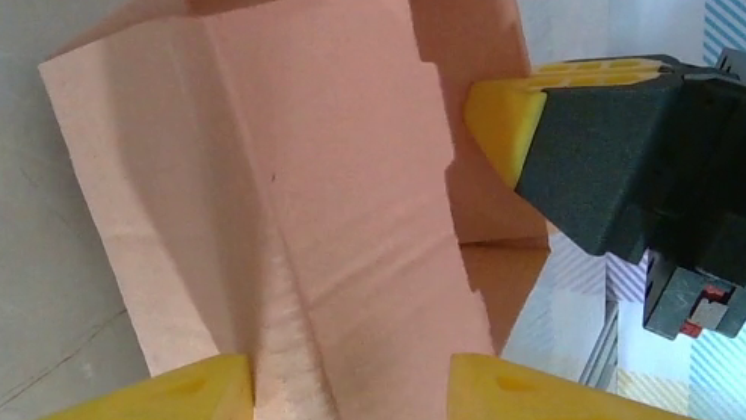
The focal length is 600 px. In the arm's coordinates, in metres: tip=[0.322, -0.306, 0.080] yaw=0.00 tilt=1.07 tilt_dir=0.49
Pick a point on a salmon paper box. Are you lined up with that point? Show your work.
Salmon paper box: at (301, 212)
Going straight down, the gripper lands at: (349, 385)
Offset right in the picture ≈ -0.008 m
Offset up in the picture ≈ 0.028 m
Picture right, in the arm's axes = (cos(yaw), sin(yaw)) = (cos(0.00), sin(0.00)) = (1.000, 0.000)
Picture up, in the arm's axes = (-sin(yaw), cos(yaw)) = (0.000, 1.000)
Move = offset right × picture right + offset up × picture up = -0.008 × (1.000, 0.000) + 0.028 × (0.000, 1.000) = (-0.008, 0.028) m
Goal = tip + move = (0.322, -0.306) + (-0.008, 0.028) = (0.314, -0.278) m
Distance to move = √((-0.008)² + 0.028²) = 0.029 m
Lined up (within 0.02 m)? 0.029 ≥ 0.02, so no
